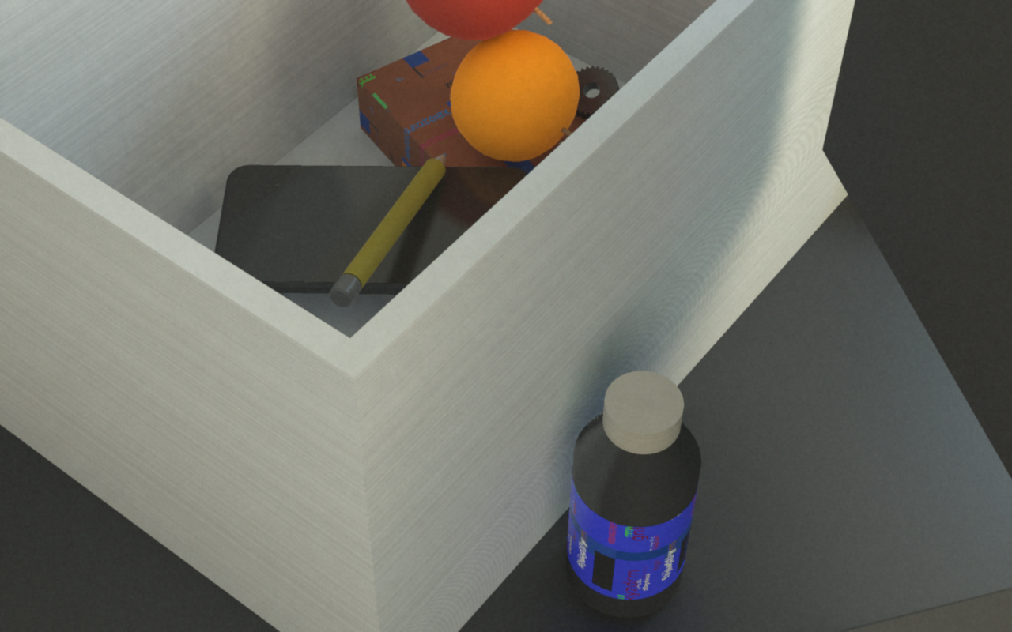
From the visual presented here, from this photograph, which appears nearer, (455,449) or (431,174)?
(455,449)

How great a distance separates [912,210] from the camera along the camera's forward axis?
62.5cm

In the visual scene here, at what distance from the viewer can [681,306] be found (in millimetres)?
716

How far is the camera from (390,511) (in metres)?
0.56

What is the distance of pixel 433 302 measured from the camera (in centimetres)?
51.2

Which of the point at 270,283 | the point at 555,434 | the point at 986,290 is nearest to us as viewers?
the point at 986,290

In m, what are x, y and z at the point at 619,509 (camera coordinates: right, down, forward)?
(0.044, 0.075, 0.628)

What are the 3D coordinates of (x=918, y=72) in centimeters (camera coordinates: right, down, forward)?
(15.2, -9.0, 59.8)

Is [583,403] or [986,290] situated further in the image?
[583,403]

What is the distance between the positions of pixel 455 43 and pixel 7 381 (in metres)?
0.30

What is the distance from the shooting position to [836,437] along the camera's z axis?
0.75 metres

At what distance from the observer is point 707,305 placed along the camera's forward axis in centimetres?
74.6

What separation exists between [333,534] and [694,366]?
255 millimetres

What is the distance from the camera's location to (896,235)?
0.64 meters

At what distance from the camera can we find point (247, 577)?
26.24 inches

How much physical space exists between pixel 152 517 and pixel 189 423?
11.2 cm

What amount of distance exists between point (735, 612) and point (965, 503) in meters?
0.12
